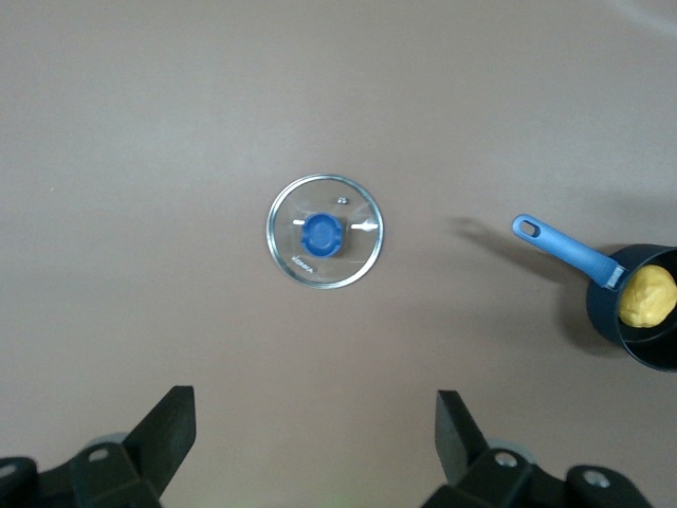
The estimated depth of the surface at [239, 85] from the camera is 59.3 cm.
The estimated depth of the surface at [629, 361] from the camera is 63.0 cm.
The estimated depth of the surface at [567, 304] from the camera is 62.2 cm.
The estimated depth of the surface at [6, 351] from the camera is 66.2 cm.
The estimated depth of the surface at [329, 461] from the camera is 66.9 cm.
The estimated depth of the surface at [453, 436] from the camera is 12.6 cm.
